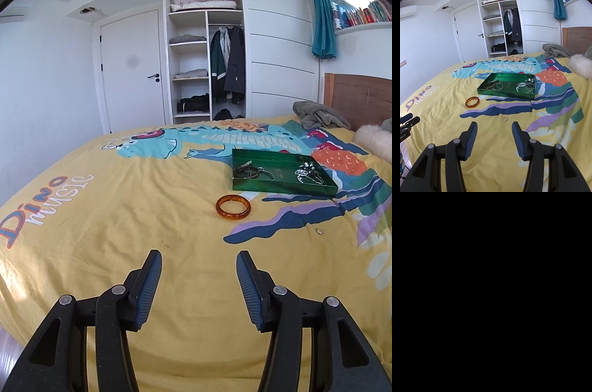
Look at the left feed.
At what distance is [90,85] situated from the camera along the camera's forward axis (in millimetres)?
1852

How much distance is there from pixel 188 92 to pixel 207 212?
1981mm

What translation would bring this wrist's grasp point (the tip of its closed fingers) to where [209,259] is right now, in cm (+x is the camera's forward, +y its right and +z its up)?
(16.0, 2.0, -6.1)

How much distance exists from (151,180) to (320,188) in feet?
1.50

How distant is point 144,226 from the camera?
1.167ft

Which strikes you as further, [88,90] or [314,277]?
[88,90]

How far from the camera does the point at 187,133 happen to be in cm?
92.8

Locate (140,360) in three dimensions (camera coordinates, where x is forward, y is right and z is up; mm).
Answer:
(151, -69, -197)

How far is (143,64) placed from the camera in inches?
70.64

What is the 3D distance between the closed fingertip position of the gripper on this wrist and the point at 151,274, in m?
0.05

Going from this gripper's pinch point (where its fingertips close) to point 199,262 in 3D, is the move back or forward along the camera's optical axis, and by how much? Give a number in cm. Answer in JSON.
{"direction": "forward", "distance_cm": 15.6}

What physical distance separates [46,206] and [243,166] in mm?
620

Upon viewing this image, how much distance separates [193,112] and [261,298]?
73.75 inches

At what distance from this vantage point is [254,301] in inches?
2.85

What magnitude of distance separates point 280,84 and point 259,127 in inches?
30.06

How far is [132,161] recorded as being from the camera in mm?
643

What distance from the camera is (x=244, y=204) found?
1.329 ft

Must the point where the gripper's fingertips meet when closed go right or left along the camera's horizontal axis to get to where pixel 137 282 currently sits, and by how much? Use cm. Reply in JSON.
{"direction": "left", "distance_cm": 3.0}

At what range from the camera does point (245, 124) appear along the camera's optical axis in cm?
109.7

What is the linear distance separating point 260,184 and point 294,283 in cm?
25.8

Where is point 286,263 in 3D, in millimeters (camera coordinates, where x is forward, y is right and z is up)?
(263, 149, -109)

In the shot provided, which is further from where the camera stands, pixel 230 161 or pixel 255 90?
pixel 255 90

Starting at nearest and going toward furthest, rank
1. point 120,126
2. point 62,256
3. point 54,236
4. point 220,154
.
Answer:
point 62,256
point 54,236
point 220,154
point 120,126

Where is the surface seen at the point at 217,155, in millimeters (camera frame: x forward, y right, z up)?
(640, 73, 142)

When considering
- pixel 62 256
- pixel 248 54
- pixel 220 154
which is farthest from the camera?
pixel 248 54

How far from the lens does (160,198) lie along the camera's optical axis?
0.43 meters

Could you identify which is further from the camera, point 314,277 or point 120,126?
point 120,126
